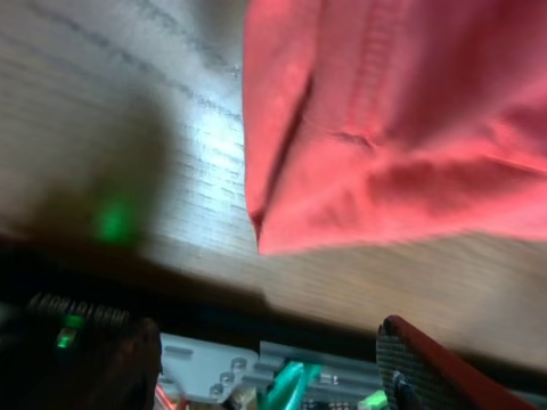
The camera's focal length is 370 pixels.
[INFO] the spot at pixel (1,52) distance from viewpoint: 12.0 centimetres
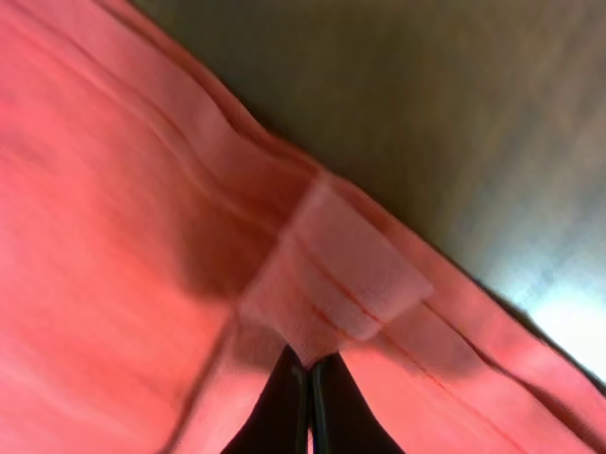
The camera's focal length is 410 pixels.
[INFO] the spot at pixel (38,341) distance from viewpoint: 13.0 centimetres
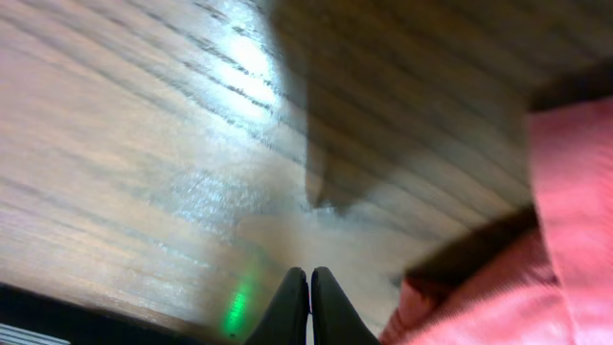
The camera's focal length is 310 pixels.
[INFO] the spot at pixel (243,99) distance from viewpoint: 7.6 centimetres
